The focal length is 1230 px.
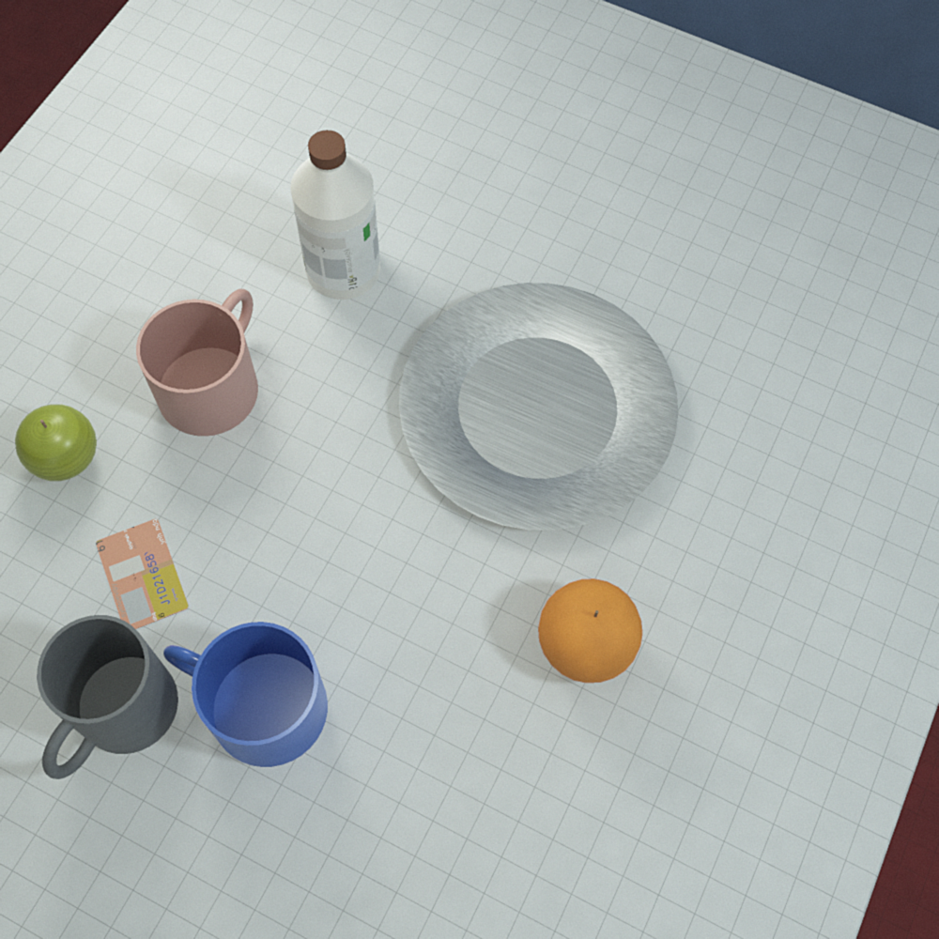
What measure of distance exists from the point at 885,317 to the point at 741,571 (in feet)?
0.96

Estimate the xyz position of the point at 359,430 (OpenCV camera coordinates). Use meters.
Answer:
(-0.096, -0.034, 1.067)

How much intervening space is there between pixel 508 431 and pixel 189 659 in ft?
1.10

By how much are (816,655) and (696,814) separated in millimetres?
165

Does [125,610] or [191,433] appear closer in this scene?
[125,610]

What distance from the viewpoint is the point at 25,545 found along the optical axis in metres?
1.02

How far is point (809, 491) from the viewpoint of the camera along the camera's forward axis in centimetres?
105.1

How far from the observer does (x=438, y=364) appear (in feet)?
3.55

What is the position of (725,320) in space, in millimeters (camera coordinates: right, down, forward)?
(234, -136, 1120)

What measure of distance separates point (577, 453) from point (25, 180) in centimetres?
59.1

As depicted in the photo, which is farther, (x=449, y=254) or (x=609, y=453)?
(x=449, y=254)

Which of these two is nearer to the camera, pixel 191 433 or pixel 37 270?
pixel 191 433

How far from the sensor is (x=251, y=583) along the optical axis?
39.66 inches

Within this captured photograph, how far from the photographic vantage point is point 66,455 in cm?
99.9

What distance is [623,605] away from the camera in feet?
3.06

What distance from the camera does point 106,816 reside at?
0.93 m

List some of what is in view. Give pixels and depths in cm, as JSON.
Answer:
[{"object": "mug", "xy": [99, 685], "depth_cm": 96.6}]

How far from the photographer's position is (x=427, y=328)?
1.09 meters
